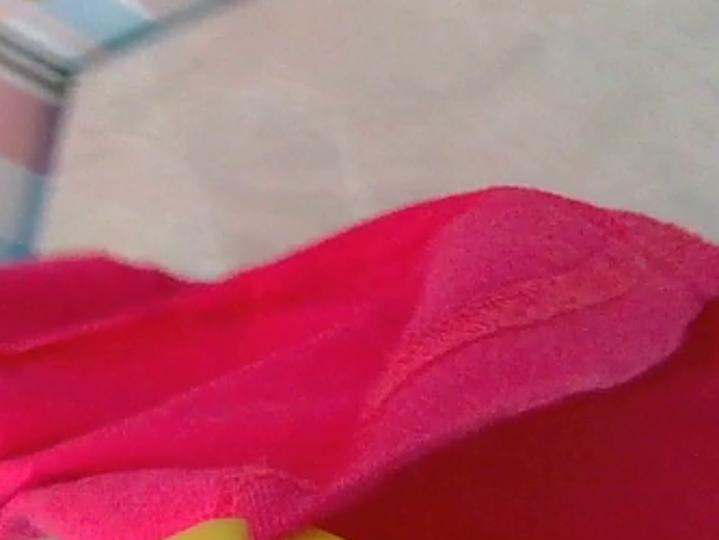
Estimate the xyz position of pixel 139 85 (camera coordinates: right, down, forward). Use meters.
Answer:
(-0.213, -0.179, 0.798)

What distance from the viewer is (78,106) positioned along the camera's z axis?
0.86 metres

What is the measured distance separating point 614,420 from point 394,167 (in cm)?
42.4

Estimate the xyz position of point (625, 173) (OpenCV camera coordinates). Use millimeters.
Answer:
(139, -51, 470)

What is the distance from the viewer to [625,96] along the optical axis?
1.586 feet

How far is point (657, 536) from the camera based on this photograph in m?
0.15

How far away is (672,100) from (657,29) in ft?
0.15

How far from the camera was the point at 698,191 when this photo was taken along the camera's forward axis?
44.4 centimetres

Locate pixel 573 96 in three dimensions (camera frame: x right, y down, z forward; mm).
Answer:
(121, -100, 503)

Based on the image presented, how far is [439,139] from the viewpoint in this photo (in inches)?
21.75

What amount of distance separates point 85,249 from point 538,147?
444mm

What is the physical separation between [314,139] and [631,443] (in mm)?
490

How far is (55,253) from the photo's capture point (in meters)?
0.81

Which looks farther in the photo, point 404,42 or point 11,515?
point 404,42

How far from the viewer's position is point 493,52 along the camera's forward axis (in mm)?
548

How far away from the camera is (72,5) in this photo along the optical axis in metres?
0.82

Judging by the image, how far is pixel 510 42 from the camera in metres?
0.54

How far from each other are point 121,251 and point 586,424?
0.62 m
